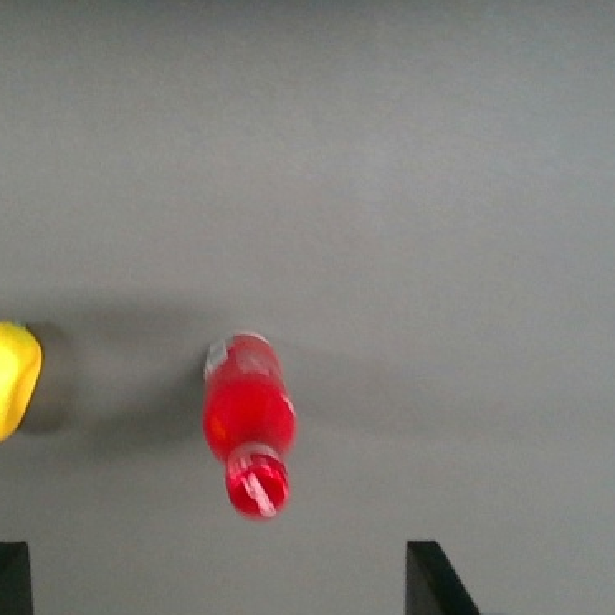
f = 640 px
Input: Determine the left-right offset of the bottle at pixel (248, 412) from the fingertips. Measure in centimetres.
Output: right 0.8 centimetres
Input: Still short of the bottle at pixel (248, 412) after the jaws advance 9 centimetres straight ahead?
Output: yes
